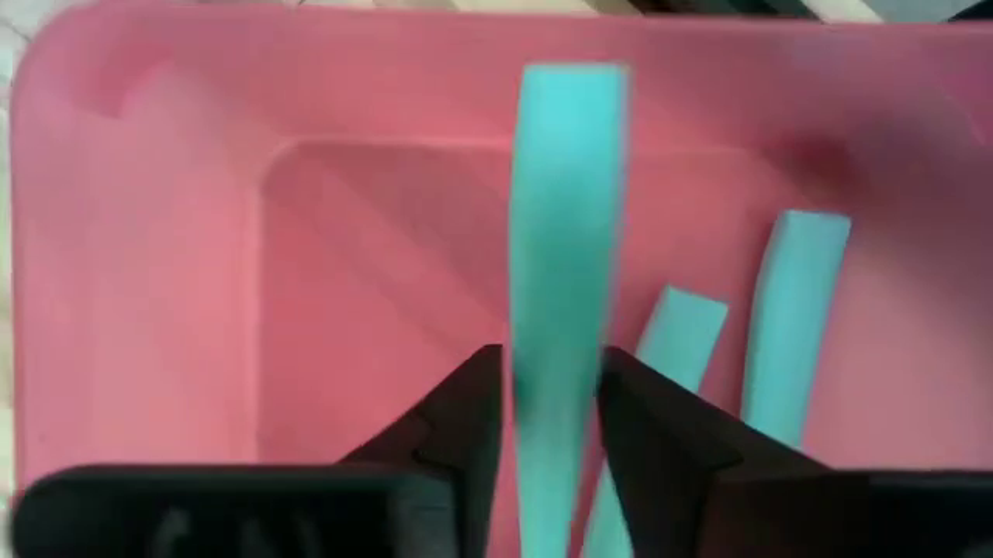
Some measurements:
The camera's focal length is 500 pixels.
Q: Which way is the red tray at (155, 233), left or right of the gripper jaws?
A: Left, judging by the image.
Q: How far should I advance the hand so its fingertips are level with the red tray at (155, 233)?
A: Approx. 5.3 cm.
